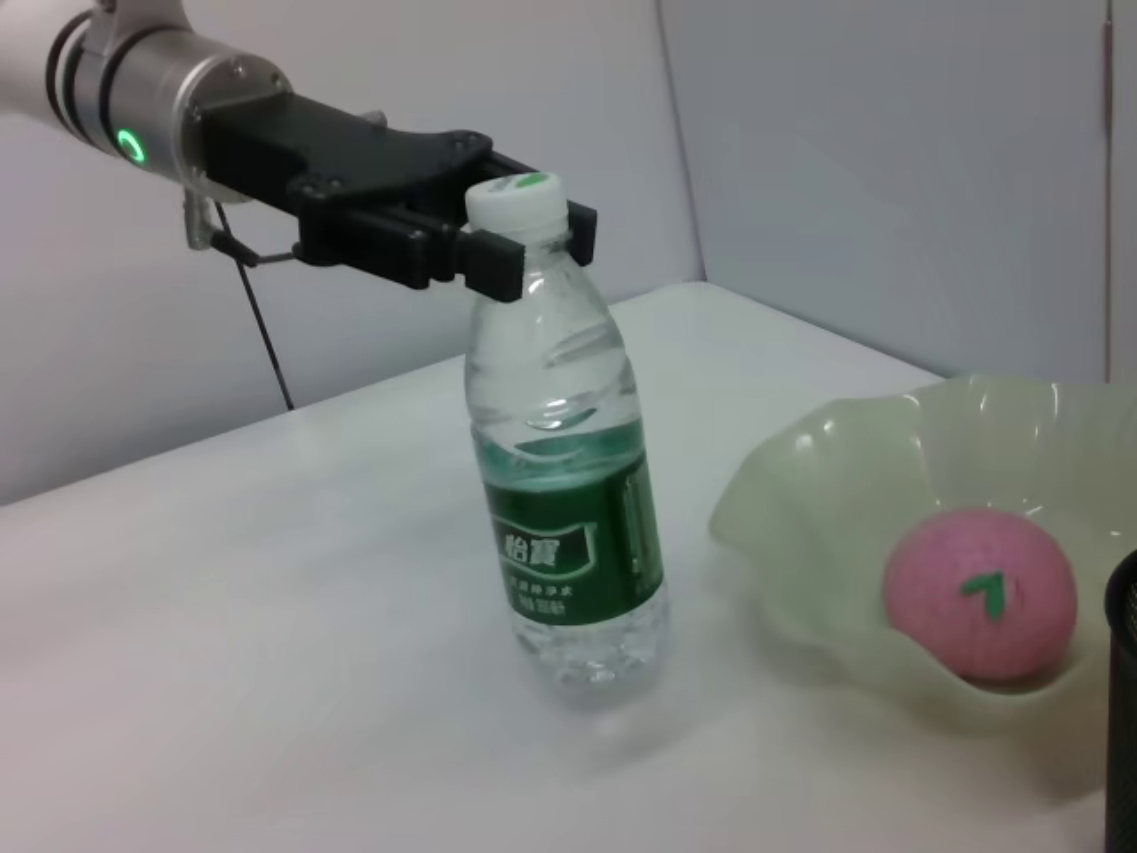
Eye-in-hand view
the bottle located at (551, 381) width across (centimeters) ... 6.1
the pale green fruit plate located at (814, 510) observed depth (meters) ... 0.488
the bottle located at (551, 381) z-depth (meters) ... 0.370
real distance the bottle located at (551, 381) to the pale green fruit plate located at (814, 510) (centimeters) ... 17.4
